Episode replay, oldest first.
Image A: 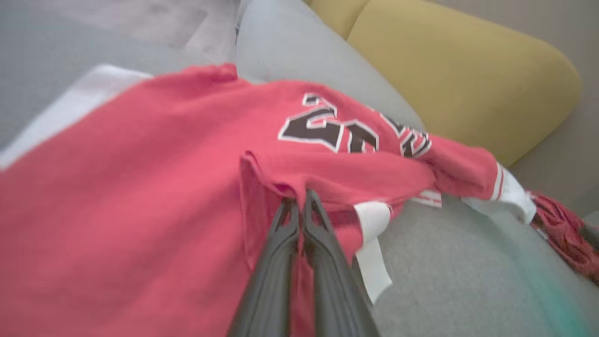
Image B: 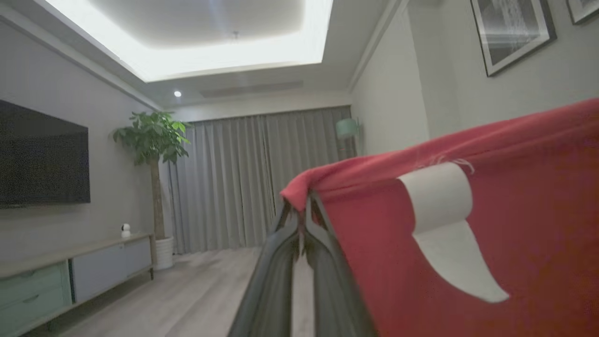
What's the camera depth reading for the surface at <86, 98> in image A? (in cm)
15.7 centimetres
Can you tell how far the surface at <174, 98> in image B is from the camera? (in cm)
317.4 centimetres
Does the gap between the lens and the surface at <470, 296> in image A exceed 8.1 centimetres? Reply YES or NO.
YES
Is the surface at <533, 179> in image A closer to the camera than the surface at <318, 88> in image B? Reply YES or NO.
YES
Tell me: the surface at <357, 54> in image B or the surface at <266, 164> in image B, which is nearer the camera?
the surface at <357, 54> in image B
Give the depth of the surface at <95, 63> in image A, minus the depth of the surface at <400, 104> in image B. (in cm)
-184.8 centimetres
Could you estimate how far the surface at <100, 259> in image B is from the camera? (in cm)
168.9 centimetres
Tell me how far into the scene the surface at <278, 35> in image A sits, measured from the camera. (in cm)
68.0 centimetres
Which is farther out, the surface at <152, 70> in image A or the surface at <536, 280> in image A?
the surface at <536, 280> in image A
